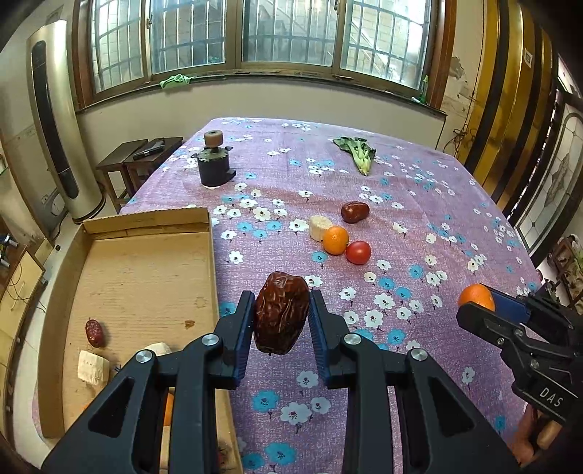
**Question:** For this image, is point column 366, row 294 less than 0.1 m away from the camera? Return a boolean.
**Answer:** False

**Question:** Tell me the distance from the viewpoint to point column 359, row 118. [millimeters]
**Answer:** 1167 mm.

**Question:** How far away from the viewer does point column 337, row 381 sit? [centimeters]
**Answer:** 6.6 cm.

